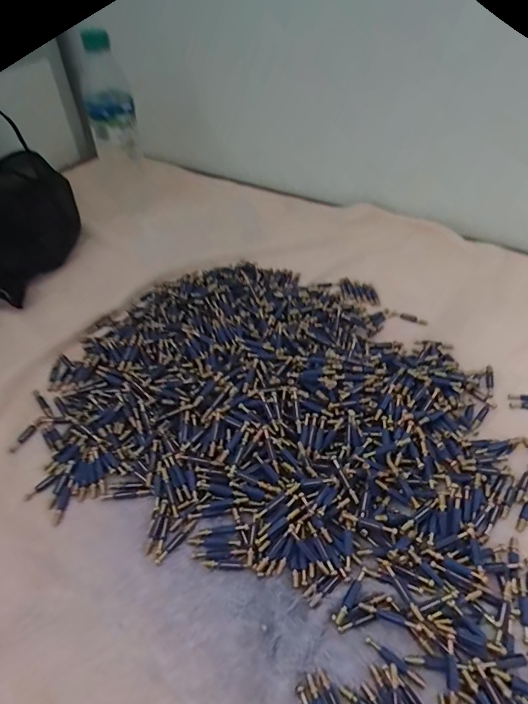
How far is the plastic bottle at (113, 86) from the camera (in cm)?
57.6
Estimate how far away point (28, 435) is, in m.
0.389
